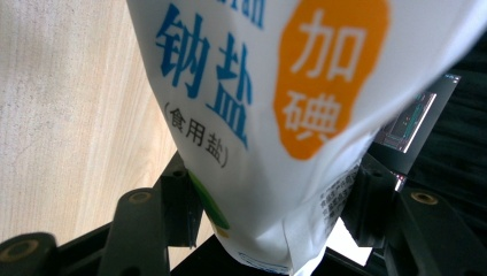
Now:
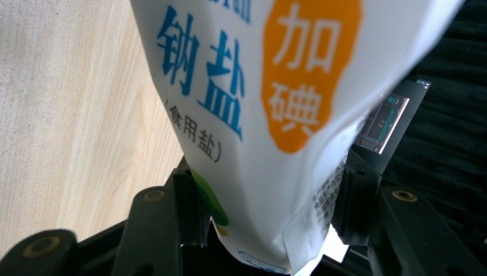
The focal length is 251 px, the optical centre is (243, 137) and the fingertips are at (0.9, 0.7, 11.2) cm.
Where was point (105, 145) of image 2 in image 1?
[122, 142]
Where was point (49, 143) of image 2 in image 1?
[68, 140]
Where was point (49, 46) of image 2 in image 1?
[66, 43]
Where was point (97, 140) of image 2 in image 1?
[114, 138]
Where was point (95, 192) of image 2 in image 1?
[114, 189]
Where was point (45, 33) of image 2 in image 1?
[61, 30]
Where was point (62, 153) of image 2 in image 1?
[80, 150]
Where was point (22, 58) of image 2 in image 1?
[39, 55]
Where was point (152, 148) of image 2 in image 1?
[169, 147]
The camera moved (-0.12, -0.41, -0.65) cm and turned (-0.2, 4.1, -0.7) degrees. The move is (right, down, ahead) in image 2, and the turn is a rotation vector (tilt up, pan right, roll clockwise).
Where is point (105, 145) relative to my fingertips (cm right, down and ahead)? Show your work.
Match in image 1: (122, 142)
Lens distortion: small
Corrected for the turn = (122, 142) rotated by (0.2, -4.1, 0.7) degrees = (99, 140)
Disparity in x = 99 - 105 = -6 px, too small to triangulate
Estimated depth ≈ 20.9 cm
Right of the camera = (x - centre x) × depth / focal length = (105 - 243) × 20.9 / 251 = -11.5 cm
Down from the camera = (y - centre y) × depth / focal length = (145 - 137) × 20.9 / 251 = 0.7 cm
Offset = (right, down, depth) - fingertips = (-11.5, 0.7, 20.9) - (0.9, 0.7, 11.2) = (-12.4, 0.0, 9.7) cm
If I closed now, would that point be between the fingertips? no
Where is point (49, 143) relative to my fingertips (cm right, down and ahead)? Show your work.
Match in image 1: (68, 140)
Lens distortion: small
Corrected for the turn = (68, 140) rotated by (0.2, -4.1, 0.7) degrees = (40, 137)
Disparity in x = 40 - 49 = -9 px, too small to triangulate
Estimated depth ≈ 16.6 cm
Right of the camera = (x - centre x) × depth / focal length = (49 - 243) × 16.6 / 251 = -12.8 cm
Down from the camera = (y - centre y) × depth / focal length = (143 - 137) × 16.6 / 251 = 0.4 cm
Offset = (right, down, depth) - fingertips = (-12.8, 0.4, 16.6) - (0.9, 0.7, 11.2) = (-13.7, -0.3, 5.4) cm
If I closed now, would that point be between the fingertips? no
